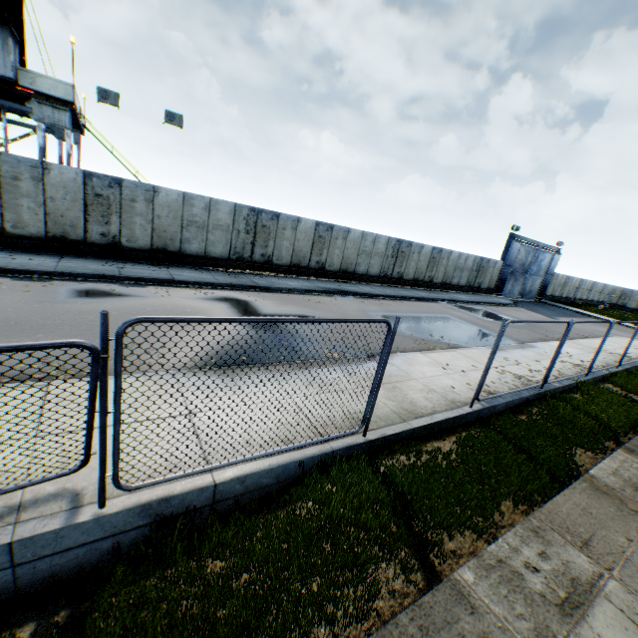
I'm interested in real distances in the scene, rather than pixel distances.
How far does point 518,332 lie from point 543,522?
15884mm

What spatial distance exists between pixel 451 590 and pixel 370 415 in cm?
245

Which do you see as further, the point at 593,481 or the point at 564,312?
the point at 564,312

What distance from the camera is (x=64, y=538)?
3209 mm

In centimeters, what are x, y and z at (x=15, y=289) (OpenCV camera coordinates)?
(-866, -84, 910)

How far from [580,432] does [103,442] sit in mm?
9709

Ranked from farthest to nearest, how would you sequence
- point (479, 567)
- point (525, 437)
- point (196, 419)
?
point (525, 437)
point (196, 419)
point (479, 567)

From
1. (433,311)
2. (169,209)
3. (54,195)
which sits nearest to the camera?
(54,195)

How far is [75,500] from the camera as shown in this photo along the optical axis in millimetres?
3432

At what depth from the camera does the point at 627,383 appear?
38.8 feet

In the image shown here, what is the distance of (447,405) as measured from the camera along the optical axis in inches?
288

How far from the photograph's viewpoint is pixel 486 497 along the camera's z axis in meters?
4.90

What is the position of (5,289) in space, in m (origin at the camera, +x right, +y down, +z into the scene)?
(-8.80, -0.83, 8.95)

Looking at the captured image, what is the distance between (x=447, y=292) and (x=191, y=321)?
26.5 meters

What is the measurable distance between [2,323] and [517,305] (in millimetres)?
34452

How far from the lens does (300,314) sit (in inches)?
494

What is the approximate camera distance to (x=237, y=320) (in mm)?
3482

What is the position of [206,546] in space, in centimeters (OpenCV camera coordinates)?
(-118, 240, 337)

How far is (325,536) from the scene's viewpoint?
3637 millimetres

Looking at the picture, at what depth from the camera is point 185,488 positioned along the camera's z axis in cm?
385

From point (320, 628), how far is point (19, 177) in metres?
16.2

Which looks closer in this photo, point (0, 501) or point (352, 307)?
point (0, 501)

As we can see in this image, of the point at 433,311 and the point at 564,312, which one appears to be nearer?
the point at 433,311
